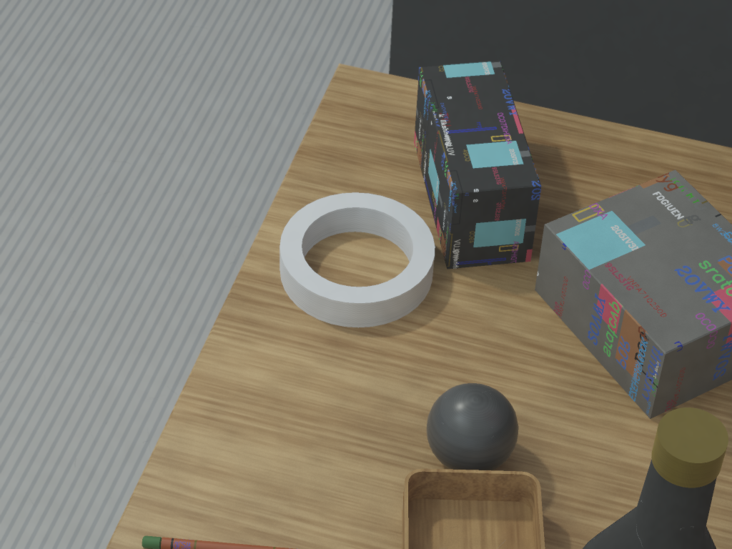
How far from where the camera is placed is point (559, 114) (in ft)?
4.43

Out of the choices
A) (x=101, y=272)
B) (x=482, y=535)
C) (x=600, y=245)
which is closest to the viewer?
(x=482, y=535)

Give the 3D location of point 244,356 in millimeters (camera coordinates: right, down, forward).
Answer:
(-80, 54, 1173)

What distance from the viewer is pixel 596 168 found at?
1.31 m

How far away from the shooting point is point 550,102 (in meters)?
1.62

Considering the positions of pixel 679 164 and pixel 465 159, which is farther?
pixel 679 164

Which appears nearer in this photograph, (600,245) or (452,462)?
(452,462)

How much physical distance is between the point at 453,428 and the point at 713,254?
221 millimetres

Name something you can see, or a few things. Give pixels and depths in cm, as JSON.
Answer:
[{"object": "box", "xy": [646, 289], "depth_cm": 113.8}]

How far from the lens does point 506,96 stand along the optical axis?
125.0cm

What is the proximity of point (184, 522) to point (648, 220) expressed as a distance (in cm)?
36.5

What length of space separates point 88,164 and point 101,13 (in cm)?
33.0

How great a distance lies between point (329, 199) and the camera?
124.4 centimetres

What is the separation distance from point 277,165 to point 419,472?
4.566 ft

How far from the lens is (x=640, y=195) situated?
47.15 inches

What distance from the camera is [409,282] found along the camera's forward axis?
1191 millimetres

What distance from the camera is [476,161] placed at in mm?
1202

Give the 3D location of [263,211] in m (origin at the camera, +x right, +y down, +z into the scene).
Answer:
(-0.136, -0.083, 2.368)
